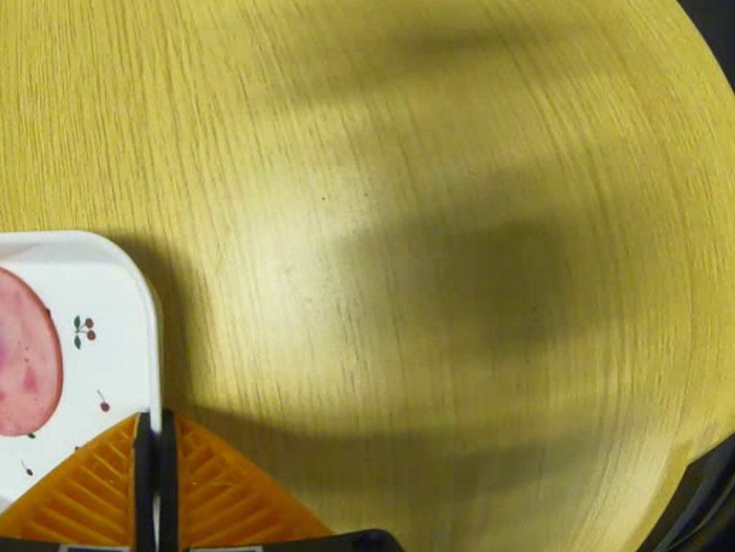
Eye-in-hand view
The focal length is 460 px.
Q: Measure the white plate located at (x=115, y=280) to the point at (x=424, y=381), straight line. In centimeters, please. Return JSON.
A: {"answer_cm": 10.7}
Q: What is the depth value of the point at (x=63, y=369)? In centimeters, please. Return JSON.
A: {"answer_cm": 13.6}
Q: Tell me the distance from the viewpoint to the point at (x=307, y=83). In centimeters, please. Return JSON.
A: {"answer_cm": 13.8}
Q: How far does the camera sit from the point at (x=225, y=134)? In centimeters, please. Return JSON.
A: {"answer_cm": 13.9}
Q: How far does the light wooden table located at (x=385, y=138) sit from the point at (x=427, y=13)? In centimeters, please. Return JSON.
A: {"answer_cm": 5.9}
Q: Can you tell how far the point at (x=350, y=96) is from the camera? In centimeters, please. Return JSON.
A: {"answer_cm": 13.8}
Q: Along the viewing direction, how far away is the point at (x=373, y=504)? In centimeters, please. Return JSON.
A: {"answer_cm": 13.5}
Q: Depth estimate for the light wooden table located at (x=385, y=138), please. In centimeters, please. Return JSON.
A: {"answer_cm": 13.7}
